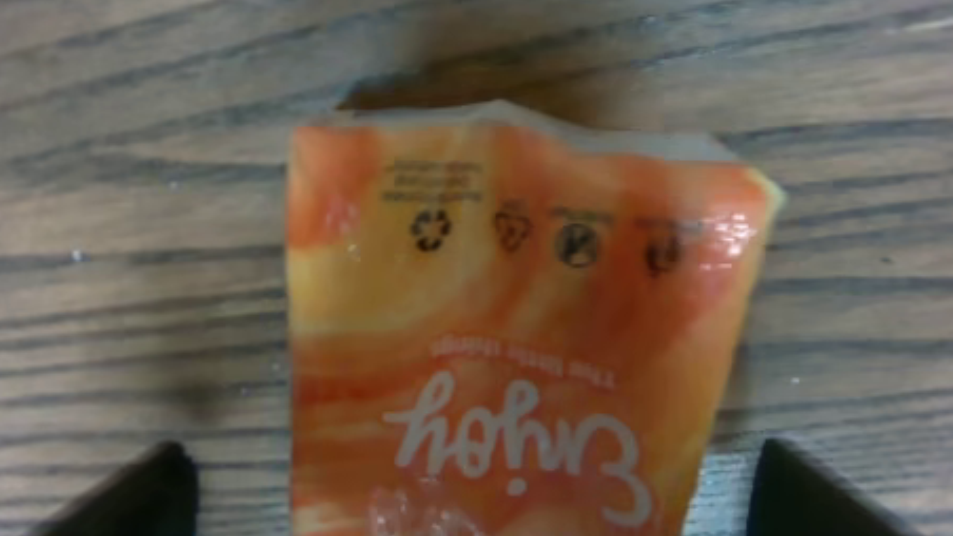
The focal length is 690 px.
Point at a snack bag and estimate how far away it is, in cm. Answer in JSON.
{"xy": [526, 250], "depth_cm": 7.1}
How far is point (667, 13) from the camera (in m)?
0.088
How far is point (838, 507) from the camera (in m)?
0.073
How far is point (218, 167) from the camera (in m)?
0.096
